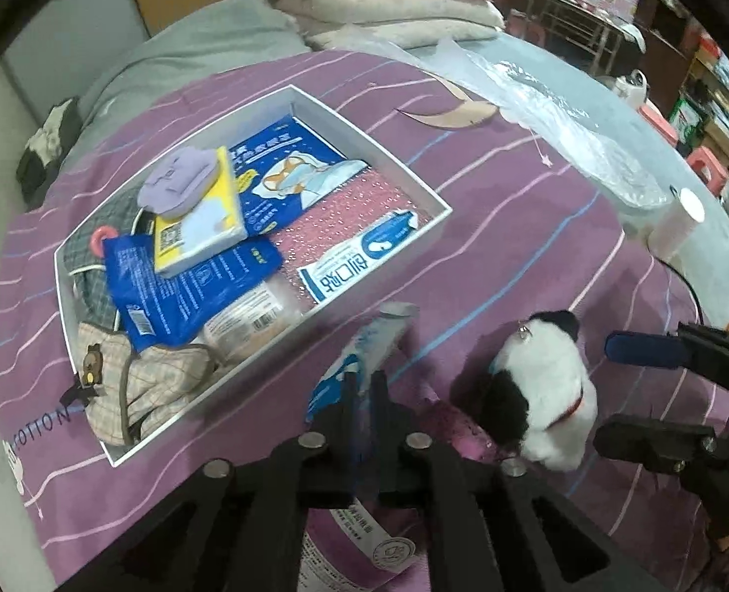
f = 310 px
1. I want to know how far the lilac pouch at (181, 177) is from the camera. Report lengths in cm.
That's 17.5 cm.
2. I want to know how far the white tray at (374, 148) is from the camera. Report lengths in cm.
That's 19.4 cm.
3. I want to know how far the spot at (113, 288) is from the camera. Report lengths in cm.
That's 15.9 cm.
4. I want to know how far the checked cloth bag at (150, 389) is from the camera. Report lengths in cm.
That's 12.8 cm.
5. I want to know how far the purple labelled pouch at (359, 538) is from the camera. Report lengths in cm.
That's 9.1 cm.
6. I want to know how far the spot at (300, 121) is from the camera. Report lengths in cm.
That's 24.8 cm.
